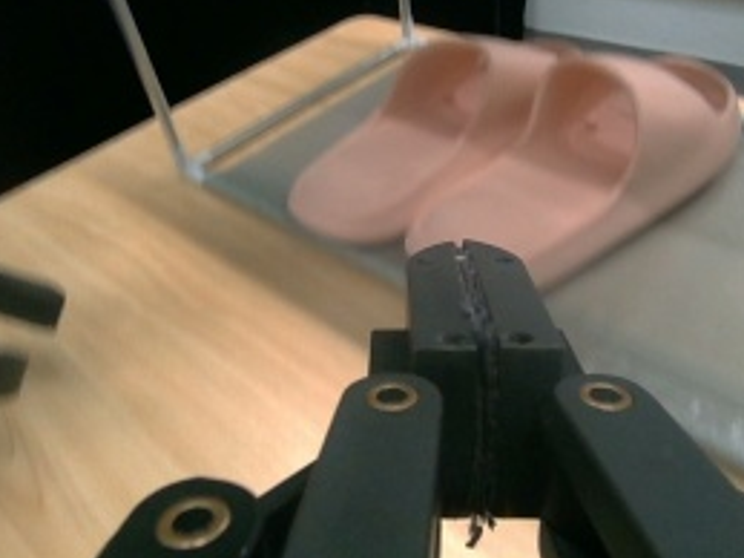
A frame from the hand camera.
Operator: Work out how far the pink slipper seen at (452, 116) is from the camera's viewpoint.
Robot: around 42.8 cm
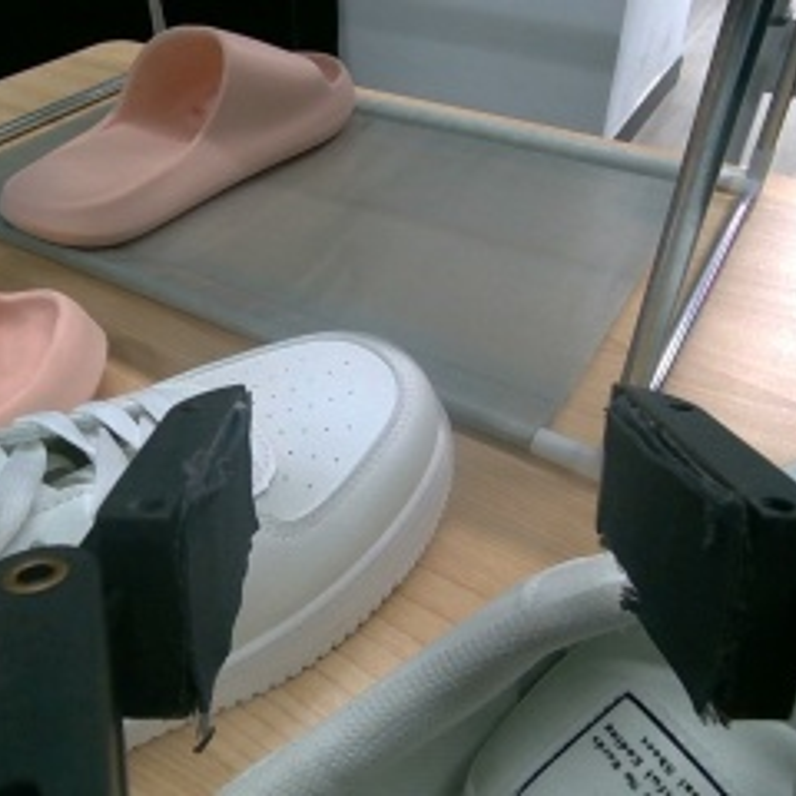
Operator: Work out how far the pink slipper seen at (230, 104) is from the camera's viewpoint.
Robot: around 41.5 cm
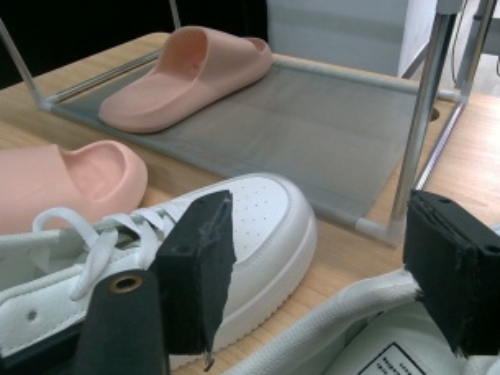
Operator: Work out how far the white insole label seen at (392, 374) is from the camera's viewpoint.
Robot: around 14.5 cm
